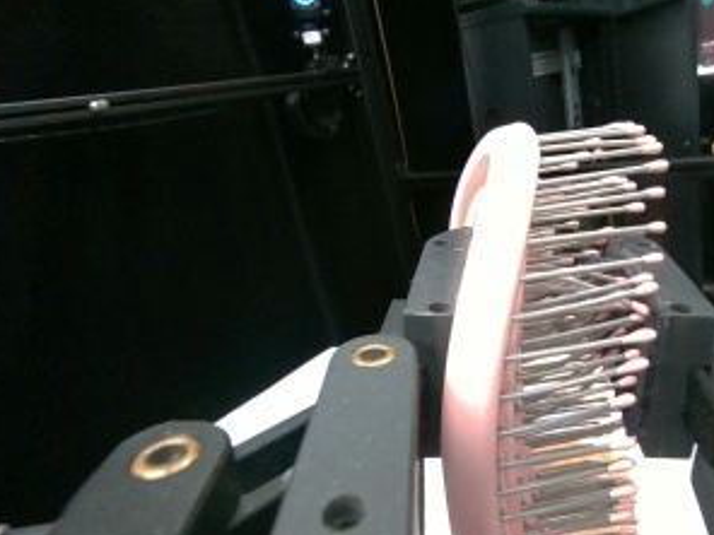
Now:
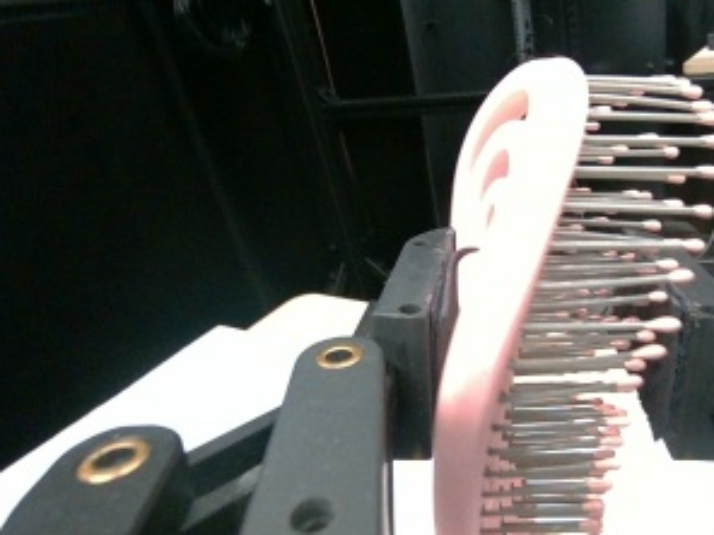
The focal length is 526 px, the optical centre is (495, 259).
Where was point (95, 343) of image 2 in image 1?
[203, 374]
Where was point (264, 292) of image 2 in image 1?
[337, 339]
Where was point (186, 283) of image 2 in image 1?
[276, 327]
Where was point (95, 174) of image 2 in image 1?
[217, 233]
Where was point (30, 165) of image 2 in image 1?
[173, 225]
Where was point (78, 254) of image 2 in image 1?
[198, 298]
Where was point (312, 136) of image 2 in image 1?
[387, 203]
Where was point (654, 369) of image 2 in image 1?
on the gripper
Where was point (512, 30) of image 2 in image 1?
[563, 111]
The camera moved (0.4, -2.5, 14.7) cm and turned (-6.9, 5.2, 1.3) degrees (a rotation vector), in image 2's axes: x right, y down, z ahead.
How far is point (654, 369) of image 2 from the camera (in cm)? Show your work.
In image 1: it moves with the camera, so can't triangulate
Depth ~ 8.4 cm
